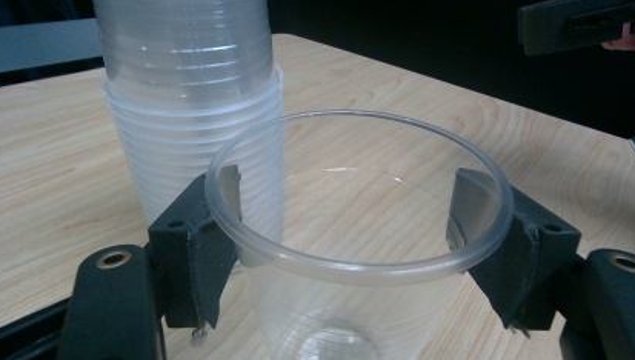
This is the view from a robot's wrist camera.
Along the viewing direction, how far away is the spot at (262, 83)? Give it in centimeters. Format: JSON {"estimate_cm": 12.7}
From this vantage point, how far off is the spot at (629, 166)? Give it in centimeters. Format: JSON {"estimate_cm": 28.7}
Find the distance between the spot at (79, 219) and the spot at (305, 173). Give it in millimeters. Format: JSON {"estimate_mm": 151}
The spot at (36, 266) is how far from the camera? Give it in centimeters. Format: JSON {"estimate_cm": 16.6}
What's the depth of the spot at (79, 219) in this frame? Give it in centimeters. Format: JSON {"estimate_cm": 19.3}
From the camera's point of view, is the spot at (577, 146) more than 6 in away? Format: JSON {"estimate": true}
